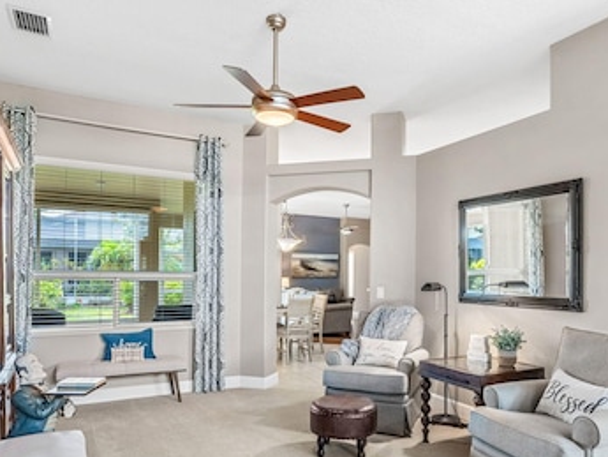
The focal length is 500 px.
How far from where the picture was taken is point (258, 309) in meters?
5.87

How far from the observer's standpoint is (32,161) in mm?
5064

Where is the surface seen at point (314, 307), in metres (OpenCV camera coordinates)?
(0.21, 1.45, 8.79)

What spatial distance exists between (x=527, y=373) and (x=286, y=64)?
3.22 metres

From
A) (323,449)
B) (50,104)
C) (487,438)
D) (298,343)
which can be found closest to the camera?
(487,438)

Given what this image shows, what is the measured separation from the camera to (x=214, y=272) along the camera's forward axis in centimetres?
575

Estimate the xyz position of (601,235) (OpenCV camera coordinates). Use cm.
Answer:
(212, 6, 340)

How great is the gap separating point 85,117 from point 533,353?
488 cm

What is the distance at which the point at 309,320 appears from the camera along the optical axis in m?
7.88

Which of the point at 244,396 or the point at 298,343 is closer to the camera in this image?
the point at 244,396

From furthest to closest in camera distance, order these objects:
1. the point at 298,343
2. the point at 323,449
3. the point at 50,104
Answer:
the point at 298,343, the point at 50,104, the point at 323,449

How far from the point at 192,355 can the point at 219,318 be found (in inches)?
20.2

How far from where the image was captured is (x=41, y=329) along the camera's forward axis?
5079 millimetres

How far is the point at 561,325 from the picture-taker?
11.9ft

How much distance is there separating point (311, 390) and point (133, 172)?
315 centimetres

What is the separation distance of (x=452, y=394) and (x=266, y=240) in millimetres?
2721

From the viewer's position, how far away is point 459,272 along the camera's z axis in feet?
15.3

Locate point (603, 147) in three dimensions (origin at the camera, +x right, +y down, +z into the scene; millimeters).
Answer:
(2120, -562, 3438)

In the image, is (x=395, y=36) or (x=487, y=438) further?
(x=395, y=36)

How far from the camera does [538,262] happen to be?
3872 mm

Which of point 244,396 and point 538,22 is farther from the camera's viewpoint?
point 244,396

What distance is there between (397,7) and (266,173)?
281cm

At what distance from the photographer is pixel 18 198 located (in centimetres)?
493
